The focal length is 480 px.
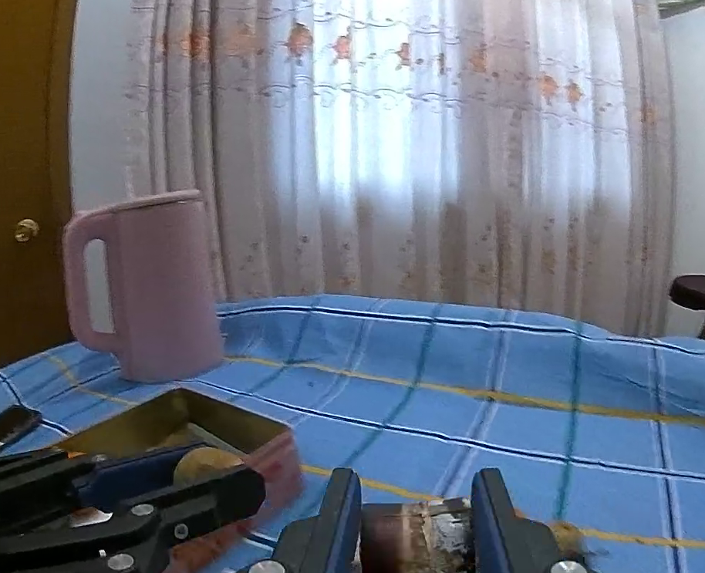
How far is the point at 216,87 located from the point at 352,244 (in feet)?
1.92

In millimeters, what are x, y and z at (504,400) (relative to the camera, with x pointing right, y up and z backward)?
(137, -102, -404)

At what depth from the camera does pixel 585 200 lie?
1.80 m

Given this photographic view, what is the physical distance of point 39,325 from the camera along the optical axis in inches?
40.69

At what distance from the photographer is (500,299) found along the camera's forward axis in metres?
1.57

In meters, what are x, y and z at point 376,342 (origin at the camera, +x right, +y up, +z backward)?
(0.026, -0.060, -0.509)

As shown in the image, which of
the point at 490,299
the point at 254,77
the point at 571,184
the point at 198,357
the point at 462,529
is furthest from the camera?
the point at 571,184

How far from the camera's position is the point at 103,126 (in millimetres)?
999

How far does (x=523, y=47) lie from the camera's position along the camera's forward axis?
1470 mm

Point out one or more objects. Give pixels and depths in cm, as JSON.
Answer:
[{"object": "dark brown fruit", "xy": [406, 558], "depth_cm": 9.2}]

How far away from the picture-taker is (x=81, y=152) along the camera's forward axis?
3.386ft

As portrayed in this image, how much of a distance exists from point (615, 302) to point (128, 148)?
2014 millimetres

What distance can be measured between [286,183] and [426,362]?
0.87 metres

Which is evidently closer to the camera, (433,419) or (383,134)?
(433,419)

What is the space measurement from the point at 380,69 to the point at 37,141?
97.0cm

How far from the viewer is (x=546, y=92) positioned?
5.202 ft

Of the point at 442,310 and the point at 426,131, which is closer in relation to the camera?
the point at 442,310

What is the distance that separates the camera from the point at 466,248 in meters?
1.51
